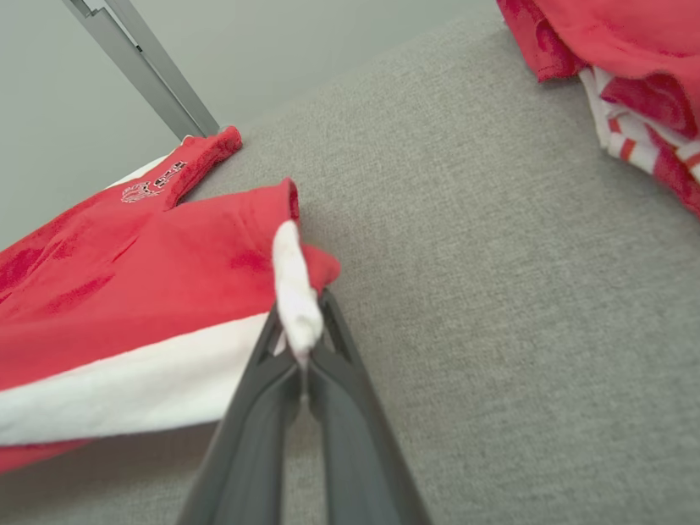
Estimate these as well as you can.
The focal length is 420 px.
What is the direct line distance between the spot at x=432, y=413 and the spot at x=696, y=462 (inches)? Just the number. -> 2.6
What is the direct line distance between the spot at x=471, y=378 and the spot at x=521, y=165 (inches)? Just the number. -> 3.9
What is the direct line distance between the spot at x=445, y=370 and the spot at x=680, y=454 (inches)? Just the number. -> 2.5
